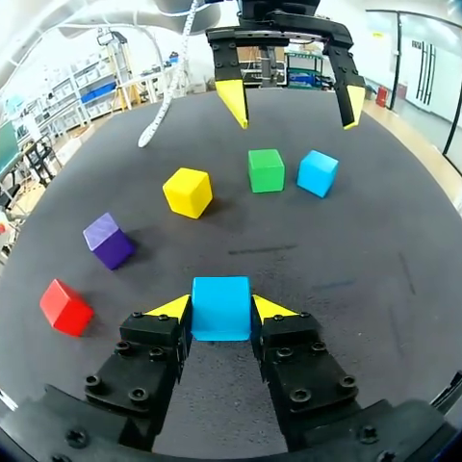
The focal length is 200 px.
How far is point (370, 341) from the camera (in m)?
0.09
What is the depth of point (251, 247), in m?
0.15
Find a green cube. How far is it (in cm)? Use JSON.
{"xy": [266, 170], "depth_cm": 17.5}
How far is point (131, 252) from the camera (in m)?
0.16
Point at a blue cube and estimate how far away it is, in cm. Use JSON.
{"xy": [220, 303], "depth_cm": 9.5}
